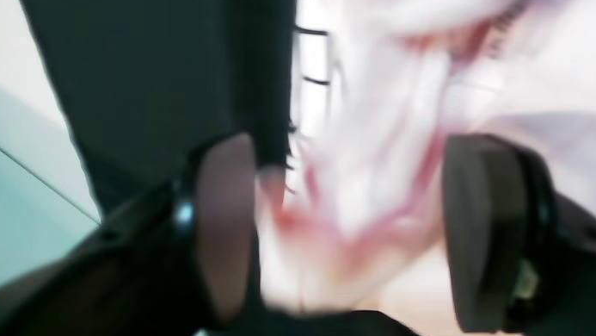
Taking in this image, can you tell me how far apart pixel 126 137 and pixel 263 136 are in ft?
0.46

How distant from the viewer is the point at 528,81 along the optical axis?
11.6 cm

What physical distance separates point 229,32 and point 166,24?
1.69 inches

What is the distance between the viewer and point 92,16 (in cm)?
27.3

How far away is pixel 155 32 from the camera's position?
239mm

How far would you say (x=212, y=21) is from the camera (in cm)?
20.6

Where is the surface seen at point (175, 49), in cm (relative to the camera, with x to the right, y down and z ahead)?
(-5.7, -5.6, 23.4)

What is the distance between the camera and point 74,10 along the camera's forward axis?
0.928 ft

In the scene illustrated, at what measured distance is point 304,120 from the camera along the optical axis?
0.19 m

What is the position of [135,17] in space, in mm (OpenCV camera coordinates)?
(-78, -73, 244)

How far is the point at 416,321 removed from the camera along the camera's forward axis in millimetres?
206

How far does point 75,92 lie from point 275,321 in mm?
207

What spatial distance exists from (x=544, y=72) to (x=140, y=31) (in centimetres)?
19.7

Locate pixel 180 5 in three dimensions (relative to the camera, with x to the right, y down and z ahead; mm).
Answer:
(-50, -71, 215)

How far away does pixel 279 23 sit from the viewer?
0.18m

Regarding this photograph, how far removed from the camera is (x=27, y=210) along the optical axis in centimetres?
59.6
